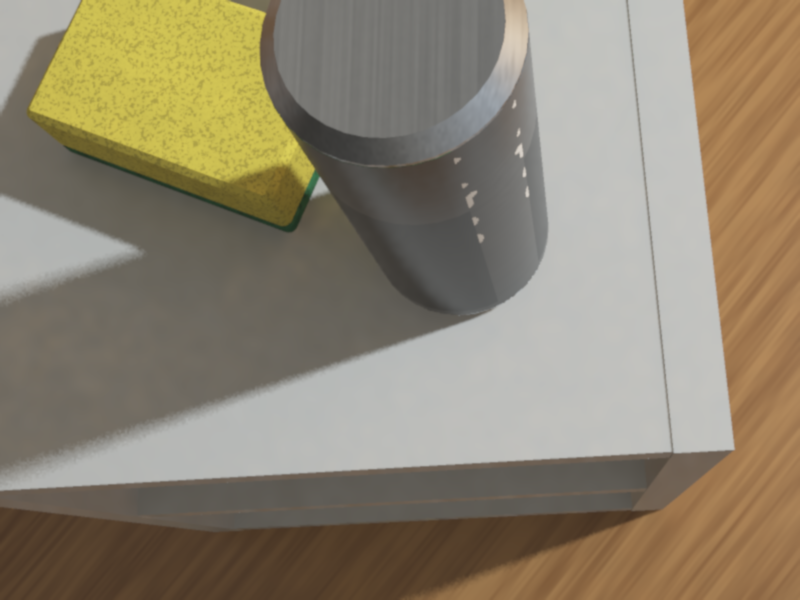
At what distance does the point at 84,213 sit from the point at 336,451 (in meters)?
0.12

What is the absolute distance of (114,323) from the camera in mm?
352

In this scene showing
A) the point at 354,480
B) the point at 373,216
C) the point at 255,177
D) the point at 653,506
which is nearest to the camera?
the point at 373,216

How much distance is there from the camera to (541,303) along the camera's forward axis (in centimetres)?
33.2

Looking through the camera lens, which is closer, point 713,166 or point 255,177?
point 255,177

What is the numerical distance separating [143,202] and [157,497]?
16.9 cm

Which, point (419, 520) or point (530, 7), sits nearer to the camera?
point (530, 7)

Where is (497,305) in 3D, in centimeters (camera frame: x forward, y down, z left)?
(32.9, 0.2, -2.9)

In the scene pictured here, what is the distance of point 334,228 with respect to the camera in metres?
0.35

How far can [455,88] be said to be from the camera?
20.7 cm

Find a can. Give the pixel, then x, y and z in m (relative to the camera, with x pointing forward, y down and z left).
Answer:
[420, 136], at (0.207, -0.030, -0.004)

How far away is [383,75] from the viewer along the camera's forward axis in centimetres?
21.0

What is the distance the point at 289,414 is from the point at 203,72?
0.347 feet

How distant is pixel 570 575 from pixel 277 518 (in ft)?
0.53

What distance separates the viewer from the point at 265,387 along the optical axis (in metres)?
0.34

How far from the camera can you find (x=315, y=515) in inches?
23.94

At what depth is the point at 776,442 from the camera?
59.5cm

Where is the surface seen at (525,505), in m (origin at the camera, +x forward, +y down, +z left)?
(0.592, 0.109, -0.067)
